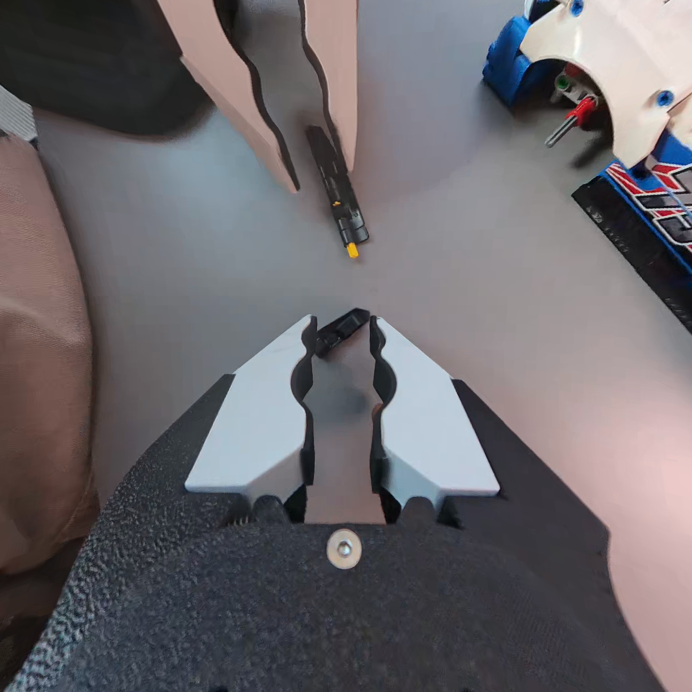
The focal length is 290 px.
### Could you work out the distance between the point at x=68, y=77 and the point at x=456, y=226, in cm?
Approx. 25.9 centimetres.

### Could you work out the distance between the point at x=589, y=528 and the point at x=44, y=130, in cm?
Approx. 42.0 centimetres.

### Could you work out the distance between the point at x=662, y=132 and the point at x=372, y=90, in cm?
Approx. 13.7 centimetres.

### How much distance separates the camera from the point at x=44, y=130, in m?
Approx. 0.210 metres.

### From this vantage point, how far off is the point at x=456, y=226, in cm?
Approx. 15.8 centimetres.

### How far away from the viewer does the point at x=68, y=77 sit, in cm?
Approx. 18.4 centimetres.

